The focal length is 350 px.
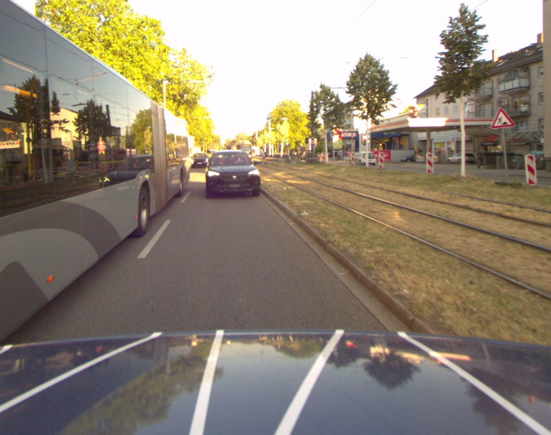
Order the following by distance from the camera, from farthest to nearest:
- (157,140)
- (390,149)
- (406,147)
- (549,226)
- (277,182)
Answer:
(406,147)
(390,149)
(277,182)
(549,226)
(157,140)

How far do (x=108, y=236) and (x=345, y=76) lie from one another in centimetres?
2299

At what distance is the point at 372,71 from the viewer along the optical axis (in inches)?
947

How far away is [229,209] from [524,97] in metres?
48.6

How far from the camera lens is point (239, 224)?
8.11 m

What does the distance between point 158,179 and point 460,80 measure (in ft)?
45.4

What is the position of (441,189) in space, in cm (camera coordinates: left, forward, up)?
(-636, 1520, 125)

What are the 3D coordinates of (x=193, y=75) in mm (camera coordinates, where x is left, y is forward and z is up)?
(10781, 42659, 18414)

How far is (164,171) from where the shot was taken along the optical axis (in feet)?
28.9

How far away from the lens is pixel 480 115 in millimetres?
52538

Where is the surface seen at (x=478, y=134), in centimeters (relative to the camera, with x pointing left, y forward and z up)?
(-2758, 5303, 1199)

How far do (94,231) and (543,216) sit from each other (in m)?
9.93

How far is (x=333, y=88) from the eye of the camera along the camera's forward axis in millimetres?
36345

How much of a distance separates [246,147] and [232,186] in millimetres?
47254

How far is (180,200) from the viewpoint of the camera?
12.1 meters

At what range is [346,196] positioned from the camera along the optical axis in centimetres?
1289

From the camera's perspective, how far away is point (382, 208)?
10251 millimetres

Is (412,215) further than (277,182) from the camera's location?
No

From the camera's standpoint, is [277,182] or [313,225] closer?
[313,225]

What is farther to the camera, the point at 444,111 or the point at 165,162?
the point at 444,111

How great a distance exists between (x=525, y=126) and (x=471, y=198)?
4184 cm

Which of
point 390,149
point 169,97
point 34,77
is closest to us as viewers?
point 34,77

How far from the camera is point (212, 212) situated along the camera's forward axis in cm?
978
